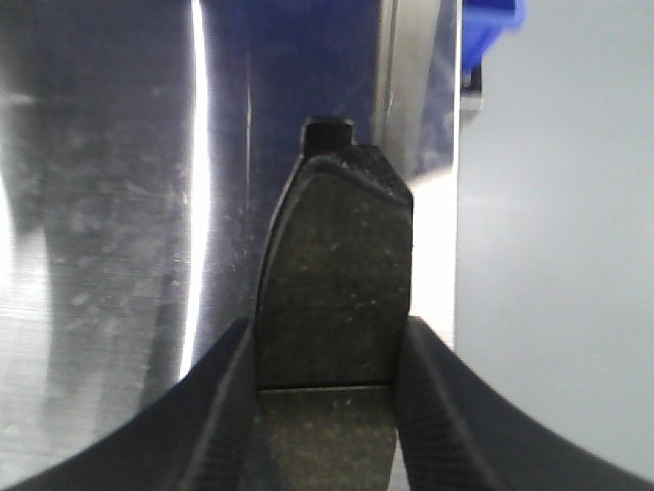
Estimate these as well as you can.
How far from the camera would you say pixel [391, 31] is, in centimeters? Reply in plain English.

Along the camera's viewing axis, pixel [391, 31] is 33.3 cm out.

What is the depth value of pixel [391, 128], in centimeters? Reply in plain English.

The camera is separated from pixel [391, 128] by 31.5 cm.

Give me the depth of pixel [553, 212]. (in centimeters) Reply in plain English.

Pixel [553, 212] lies at roughly 99.7 cm from the camera.

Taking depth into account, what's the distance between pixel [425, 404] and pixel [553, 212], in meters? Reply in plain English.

The segment joining pixel [425, 404] and pixel [553, 212] has a length of 1.005 m.

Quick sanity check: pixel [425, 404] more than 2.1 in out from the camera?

yep

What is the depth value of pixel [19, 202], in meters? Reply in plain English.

Measured from the camera, pixel [19, 202] is 0.314 m away.

